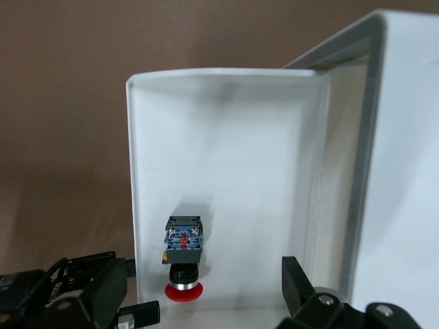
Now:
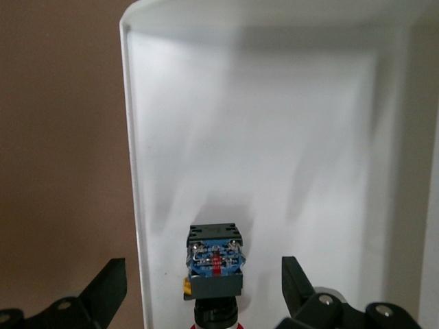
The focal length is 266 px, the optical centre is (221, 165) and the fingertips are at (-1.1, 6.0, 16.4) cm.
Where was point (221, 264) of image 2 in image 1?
[187, 242]
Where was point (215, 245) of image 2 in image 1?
[183, 229]
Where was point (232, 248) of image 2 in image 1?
[194, 232]
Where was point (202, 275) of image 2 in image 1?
[174, 249]
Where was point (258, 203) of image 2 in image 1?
[217, 203]
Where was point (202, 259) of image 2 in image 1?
[174, 238]
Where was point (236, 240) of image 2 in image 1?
[198, 227]
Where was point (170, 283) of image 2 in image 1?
[155, 254]
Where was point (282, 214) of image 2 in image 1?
[234, 211]
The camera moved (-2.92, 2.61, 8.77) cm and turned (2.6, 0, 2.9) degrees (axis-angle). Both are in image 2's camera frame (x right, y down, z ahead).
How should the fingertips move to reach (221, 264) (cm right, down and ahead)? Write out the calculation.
Same point in image 1: (187, 242)
Lens distortion: small
With the camera's turn undone = (187, 242) rotated by (-2.6, 0, -2.9) degrees = (191, 257)
Shift in x = 191 - 221 = -30 px
Pixels from centre = 191 - 221 = -30 px
Depth = (focal length * move right - pixels from centre * move ahead) / shift = (266 * (-2.92) - (-30) * 8.77) / (-30) = (-776.72 - (-263.1)) / (-30) = -513.62 / (-30) = 17.1 cm
Right of the camera = (x - centre x) * depth / focal length = (221 - 221) * 17.1 / 266 = 0.0 cm
Down from the camera = (y - centre y) * depth / focal length = (264 - 165) * 17.1 / 266 = 6.4 cm
From the fingertips = (right, down, depth) - fingertips = (0.0, 6.4, 17.1) - (-1.1, 6.0, 16.4) = (1.1, 0.4, 0.7) cm
Would closing now pinch that exact spot? maybe
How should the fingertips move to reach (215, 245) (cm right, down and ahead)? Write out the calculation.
Same point in image 1: (183, 229)
Lens distortion: small
With the camera's turn undone = (183, 229) rotated by (-2.6, 0, -2.9) degrees = (186, 244)
Shift in x = 186 - 215 = -29 px
Pixels from centre = 186 - 221 = -35 px
Depth = (focal length * move right - pixels from centre * move ahead) / shift = (266 * (-2.92) - (-35) * 8.77) / (-29) = (-776.72 - (-306.95)) / (-29) = -469.77 / (-29) = 16.2 cm
Right of the camera = (x - centre x) * depth / focal length = (215 - 221) * 16.2 / 266 = -0.4 cm
Down from the camera = (y - centre y) * depth / focal length = (245 - 165) * 16.2 / 266 = 4.9 cm
From the fingertips = (right, down, depth) - fingertips = (-0.4, 4.9, 16.2) - (-1.1, 6.0, 16.4) = (0.7, -1.1, -0.2) cm
Would closing now pinch that exact spot? maybe
